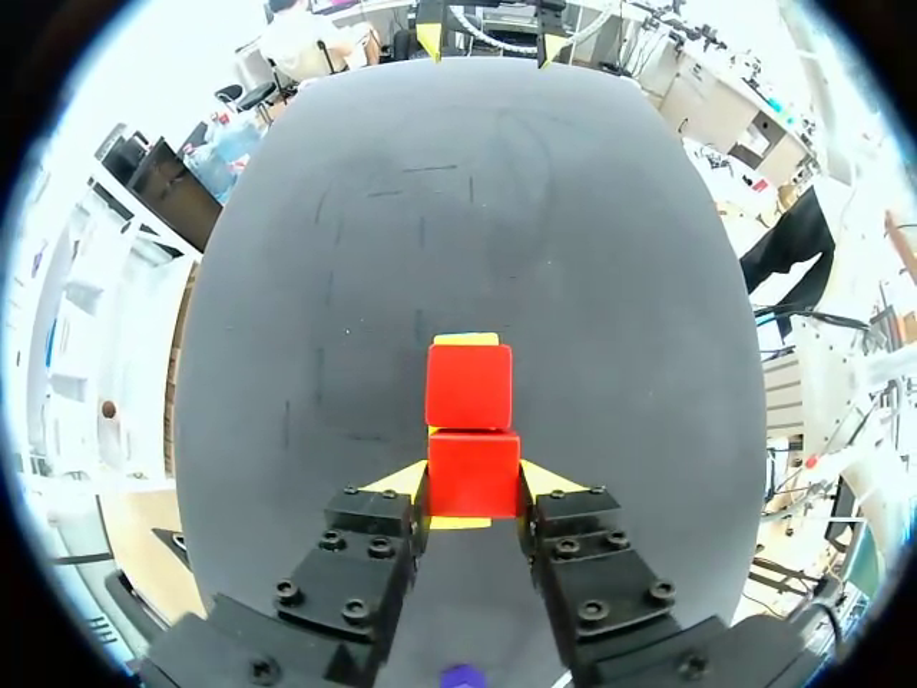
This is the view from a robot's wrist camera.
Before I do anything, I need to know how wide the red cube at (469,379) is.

2.7 centimetres.

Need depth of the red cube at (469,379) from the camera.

9.8 centimetres.

